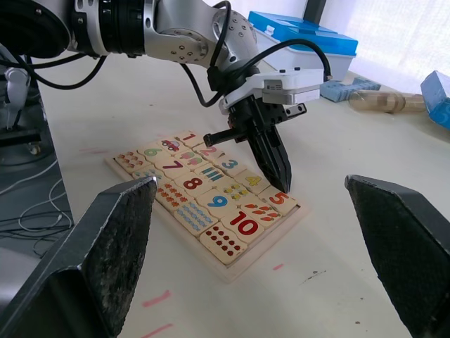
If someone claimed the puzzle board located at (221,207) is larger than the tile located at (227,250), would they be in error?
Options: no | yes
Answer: no
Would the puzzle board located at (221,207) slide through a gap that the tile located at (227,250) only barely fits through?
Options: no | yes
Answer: no
